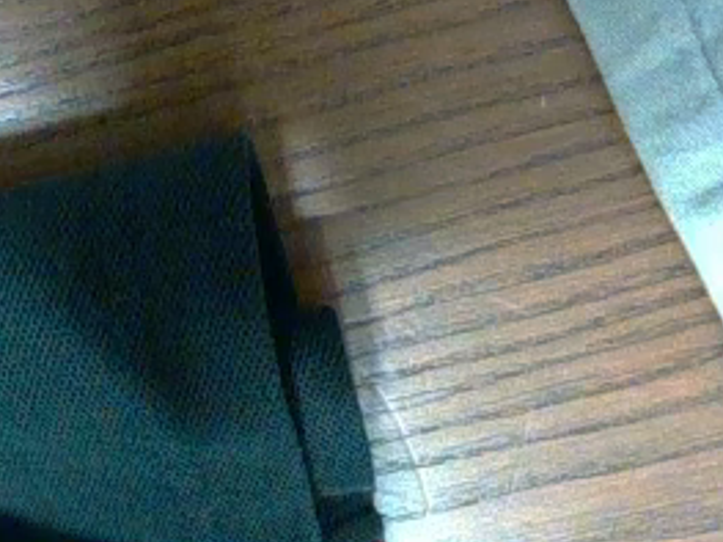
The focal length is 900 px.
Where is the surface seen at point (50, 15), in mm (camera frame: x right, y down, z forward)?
(-40, -33, 112)

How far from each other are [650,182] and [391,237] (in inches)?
1.43

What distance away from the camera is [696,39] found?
123 millimetres

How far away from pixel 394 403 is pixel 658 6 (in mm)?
65

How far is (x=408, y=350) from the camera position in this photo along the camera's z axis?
0.448ft

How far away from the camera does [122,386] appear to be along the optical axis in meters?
0.120

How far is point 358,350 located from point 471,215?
26 mm

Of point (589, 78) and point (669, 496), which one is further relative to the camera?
point (669, 496)

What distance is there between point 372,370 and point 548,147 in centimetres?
4.0

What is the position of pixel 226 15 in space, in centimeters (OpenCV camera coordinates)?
(-1.8, -3.3, 11.6)

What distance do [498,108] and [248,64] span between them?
34mm

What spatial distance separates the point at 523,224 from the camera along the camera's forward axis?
0.132m

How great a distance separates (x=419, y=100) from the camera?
4.87 inches

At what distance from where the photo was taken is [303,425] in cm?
12.9

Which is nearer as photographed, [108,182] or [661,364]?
[108,182]

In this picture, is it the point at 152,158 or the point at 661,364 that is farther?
the point at 661,364

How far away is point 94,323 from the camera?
118mm

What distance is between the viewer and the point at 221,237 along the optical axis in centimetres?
11.8

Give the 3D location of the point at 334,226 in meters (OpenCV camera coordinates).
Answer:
(-0.004, -0.006, 0.128)

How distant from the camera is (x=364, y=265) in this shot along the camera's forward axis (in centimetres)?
13.1

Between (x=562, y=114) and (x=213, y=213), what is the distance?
49mm
